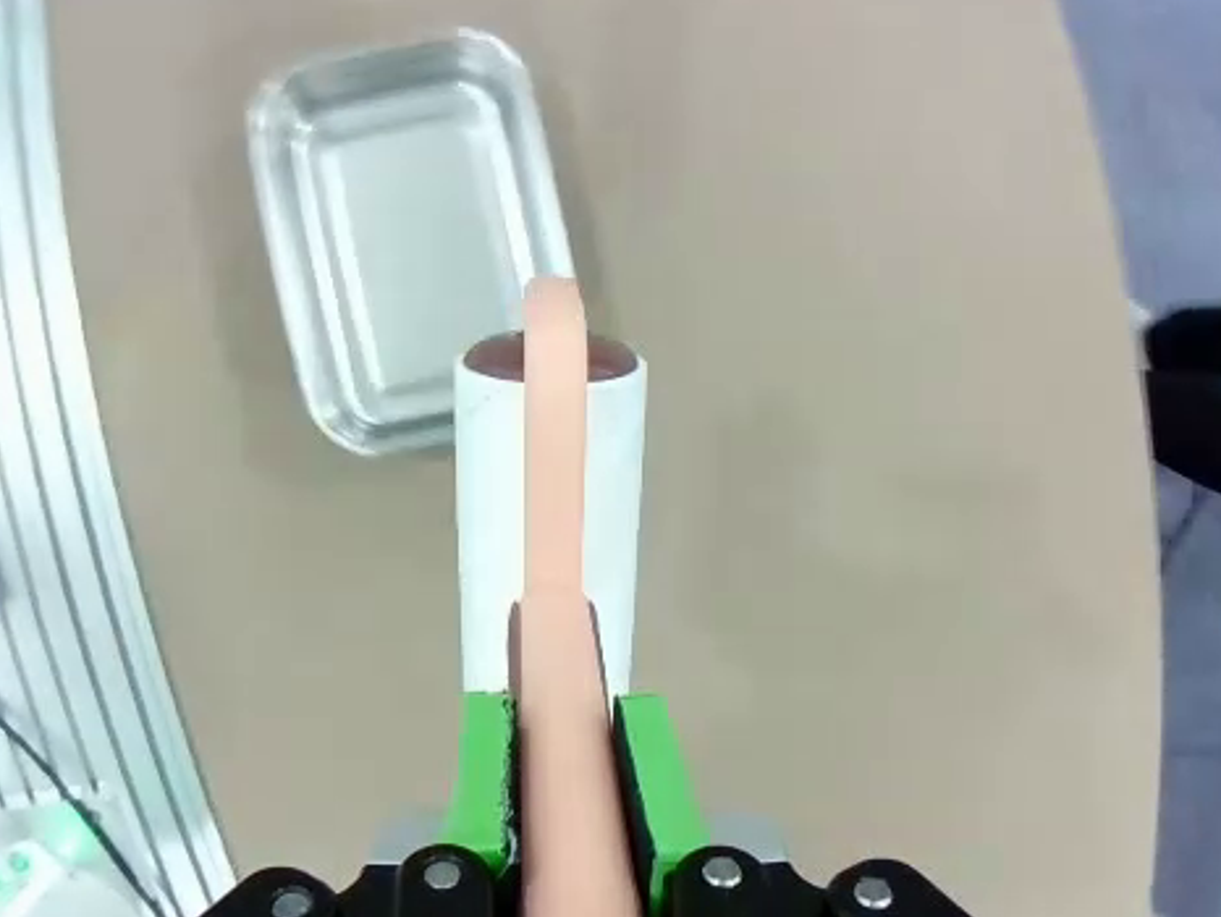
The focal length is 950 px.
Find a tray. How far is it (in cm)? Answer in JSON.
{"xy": [402, 161], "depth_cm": 45.6}
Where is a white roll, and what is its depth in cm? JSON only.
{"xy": [488, 375], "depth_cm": 19.7}
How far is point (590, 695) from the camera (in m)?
0.148
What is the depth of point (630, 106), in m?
0.466
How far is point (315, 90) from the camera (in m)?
0.410
